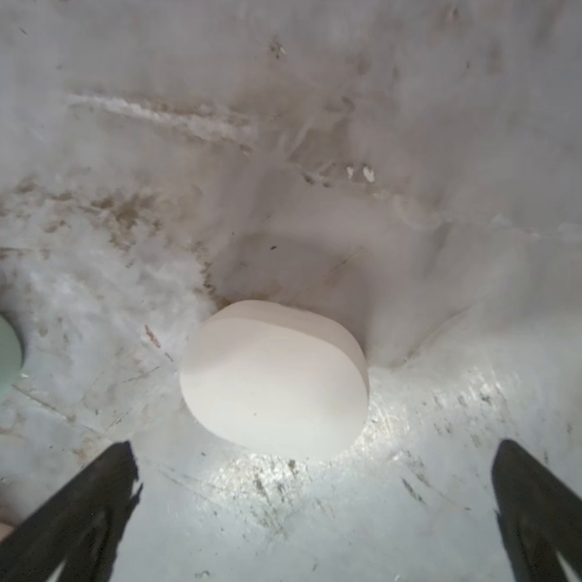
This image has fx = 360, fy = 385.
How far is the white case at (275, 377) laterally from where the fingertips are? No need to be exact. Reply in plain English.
Measured left/right from the fingertips, the white case at (275, 377) sits 11 millimeters to the left.
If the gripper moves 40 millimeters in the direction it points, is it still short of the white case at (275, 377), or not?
No.
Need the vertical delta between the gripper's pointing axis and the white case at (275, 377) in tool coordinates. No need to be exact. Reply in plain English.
In gripper coordinates, the vertical delta from the gripper's pointing axis to the white case at (275, 377) is 9 millimeters up.
